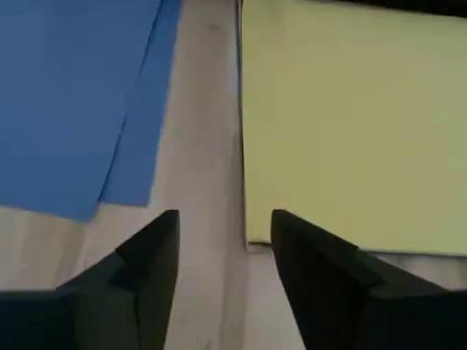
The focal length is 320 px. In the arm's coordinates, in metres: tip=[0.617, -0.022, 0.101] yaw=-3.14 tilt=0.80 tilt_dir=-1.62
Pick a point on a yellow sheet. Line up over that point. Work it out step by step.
Yellow sheet: pixel (377, 84)
Where the gripper would land: (206, 272)
Gap right in the image ≈ 0.149 m
Gap up in the image ≈ 0.159 m
Image right, in the arm's axes = (cos(yaw), sin(yaw)) = (cos(-3.14), sin(-3.14)) = (-1.000, -0.002)
Image up, in the arm's axes = (-sin(yaw), cos(yaw)) = (0.002, -1.000)
Move = gap right · image right + gap up · image up = 0.149 · (-1.000, -0.002) + 0.159 · (0.002, -1.000) = (-0.149, -0.159) m
New position = tip + move = (0.617, -0.022) + (-0.149, -0.159) = (0.468, -0.181) m
Distance to move = √((-0.149)² + (-0.159)²) = 0.218 m
Lined up to begin with (within 0.02 m)? 0.218 ≥ 0.02, so no
